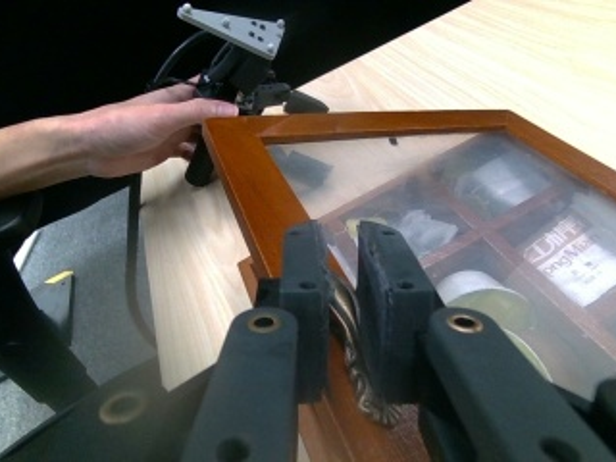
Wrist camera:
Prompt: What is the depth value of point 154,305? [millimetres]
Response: around 335 mm

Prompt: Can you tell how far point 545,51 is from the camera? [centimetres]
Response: around 39.4 cm

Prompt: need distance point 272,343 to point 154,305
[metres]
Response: around 0.297 m

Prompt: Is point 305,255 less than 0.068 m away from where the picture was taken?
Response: no

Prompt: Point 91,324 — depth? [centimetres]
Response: around 132.5 cm

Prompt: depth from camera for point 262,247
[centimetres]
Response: around 15.3 cm

